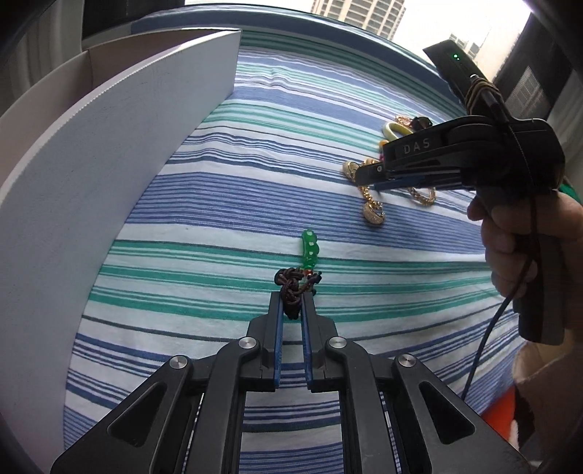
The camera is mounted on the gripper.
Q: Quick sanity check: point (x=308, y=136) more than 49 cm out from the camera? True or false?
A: False.
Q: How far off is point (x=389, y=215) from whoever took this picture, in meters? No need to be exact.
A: It's 0.20 m away.
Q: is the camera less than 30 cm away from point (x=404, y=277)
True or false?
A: True.
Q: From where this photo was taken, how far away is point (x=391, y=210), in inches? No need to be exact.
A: Its depth is about 8 in.
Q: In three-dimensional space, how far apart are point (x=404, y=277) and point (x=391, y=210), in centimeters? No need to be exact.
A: Best guess: 7 cm.
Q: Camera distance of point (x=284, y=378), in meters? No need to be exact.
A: 0.12 m.
